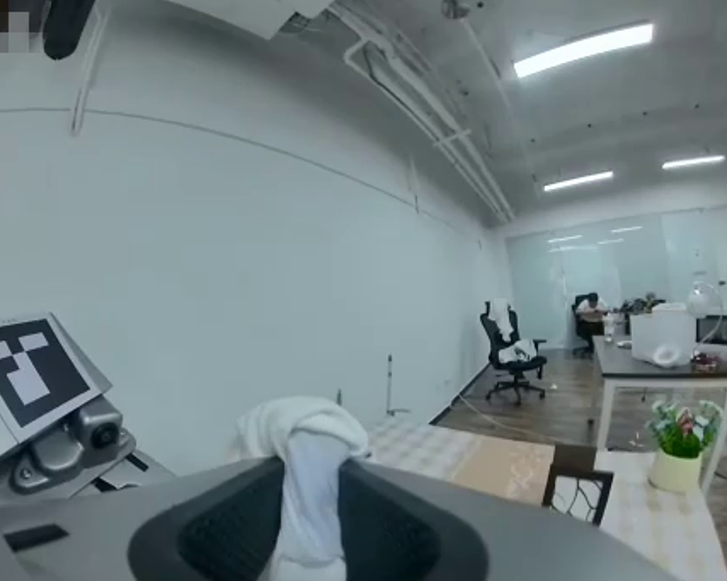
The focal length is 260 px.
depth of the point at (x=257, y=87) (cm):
119.1
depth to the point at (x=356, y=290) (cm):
158.9
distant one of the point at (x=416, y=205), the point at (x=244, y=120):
point at (x=416, y=205)
